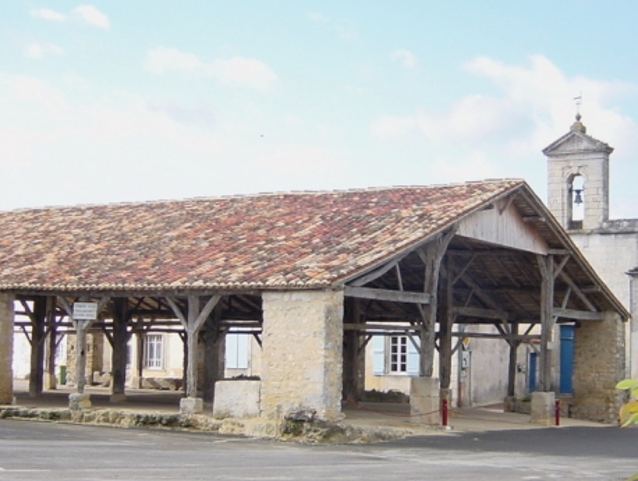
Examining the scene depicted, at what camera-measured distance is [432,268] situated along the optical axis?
19.3 metres

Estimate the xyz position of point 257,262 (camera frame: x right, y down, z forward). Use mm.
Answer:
(-1086, 390, 18564)

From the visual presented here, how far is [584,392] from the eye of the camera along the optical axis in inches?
1012

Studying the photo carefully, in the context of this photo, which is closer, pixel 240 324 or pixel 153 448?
pixel 153 448

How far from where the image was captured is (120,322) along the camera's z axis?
1044 inches

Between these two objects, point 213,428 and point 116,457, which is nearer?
point 116,457

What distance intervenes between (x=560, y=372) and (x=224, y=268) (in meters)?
16.5

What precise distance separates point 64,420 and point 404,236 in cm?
744

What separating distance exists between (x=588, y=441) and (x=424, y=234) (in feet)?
15.9

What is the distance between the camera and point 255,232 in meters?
20.8

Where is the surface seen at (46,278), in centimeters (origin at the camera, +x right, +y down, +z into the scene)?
(-528, 73, 2038)

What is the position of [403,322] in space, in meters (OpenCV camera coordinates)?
(2.24, 2.19, 28.29)

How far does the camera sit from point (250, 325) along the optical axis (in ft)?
88.7

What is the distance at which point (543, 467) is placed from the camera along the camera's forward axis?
14392mm

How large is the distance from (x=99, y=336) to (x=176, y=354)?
2.64 metres

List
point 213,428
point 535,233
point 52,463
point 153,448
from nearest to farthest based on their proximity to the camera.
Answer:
point 52,463, point 153,448, point 213,428, point 535,233

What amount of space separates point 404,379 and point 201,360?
5.86 metres

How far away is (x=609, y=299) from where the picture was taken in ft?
82.7

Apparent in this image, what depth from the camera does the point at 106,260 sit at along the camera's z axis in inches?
827

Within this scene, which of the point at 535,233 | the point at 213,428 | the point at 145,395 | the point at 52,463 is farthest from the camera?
the point at 145,395

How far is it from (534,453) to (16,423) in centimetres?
948

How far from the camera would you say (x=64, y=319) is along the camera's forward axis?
117 ft

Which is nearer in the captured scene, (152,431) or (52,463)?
(52,463)
